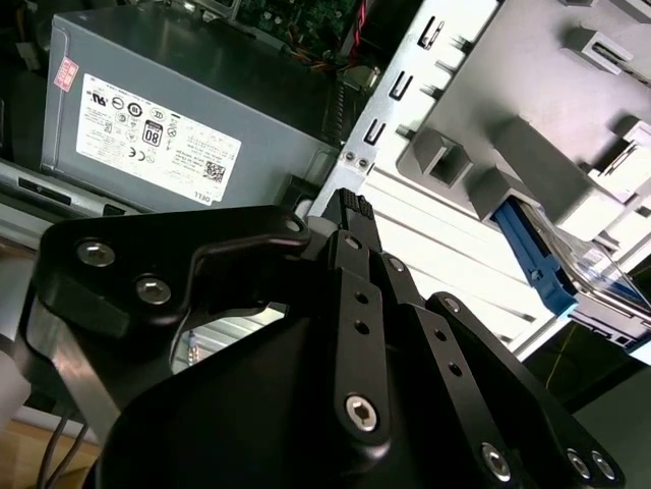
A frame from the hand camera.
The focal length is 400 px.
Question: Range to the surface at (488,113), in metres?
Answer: 0.333 metres.

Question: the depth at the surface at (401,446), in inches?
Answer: 2.8 inches.

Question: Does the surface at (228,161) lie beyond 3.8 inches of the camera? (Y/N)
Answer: Y.

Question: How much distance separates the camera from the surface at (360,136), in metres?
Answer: 0.178 metres.

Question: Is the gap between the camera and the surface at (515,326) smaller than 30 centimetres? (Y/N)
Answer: N.

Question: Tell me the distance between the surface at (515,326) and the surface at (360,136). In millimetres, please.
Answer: 389 millimetres.

